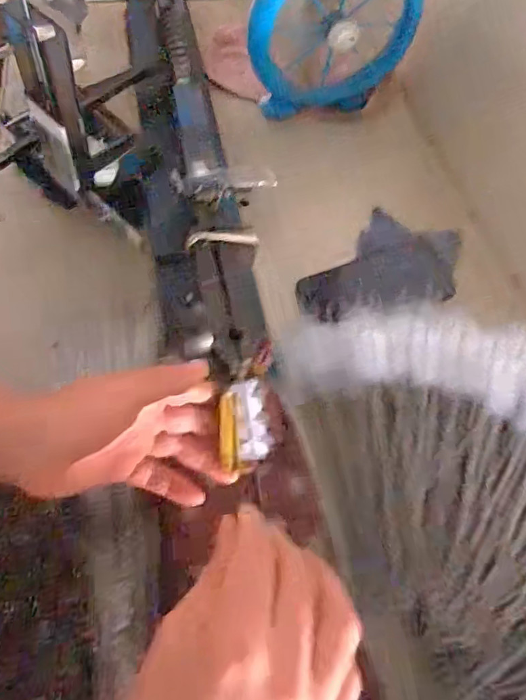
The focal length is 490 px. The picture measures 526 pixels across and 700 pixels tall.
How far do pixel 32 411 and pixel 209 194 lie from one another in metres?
0.220

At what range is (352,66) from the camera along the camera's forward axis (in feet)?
2.074

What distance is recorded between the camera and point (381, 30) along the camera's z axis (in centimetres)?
58.4

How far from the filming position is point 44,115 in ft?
1.316

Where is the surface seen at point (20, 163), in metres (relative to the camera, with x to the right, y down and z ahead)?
(-0.317, -0.245, 0.566)

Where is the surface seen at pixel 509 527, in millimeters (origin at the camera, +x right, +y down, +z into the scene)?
(171, 110, 428)

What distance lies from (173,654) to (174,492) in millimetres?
117

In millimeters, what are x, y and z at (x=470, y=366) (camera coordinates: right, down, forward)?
(153, 0, 411)

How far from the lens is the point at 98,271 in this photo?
680 millimetres

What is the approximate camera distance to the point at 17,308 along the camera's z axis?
2.231 feet

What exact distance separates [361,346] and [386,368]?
2.8 centimetres

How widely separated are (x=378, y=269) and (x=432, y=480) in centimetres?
23.4

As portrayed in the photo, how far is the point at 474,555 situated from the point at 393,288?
0.246 meters

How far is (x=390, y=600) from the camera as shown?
45.9 centimetres

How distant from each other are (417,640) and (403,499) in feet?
0.297

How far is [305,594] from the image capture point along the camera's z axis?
26.7 centimetres

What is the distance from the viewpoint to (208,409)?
37.5 cm

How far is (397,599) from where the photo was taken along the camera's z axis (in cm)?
45.8
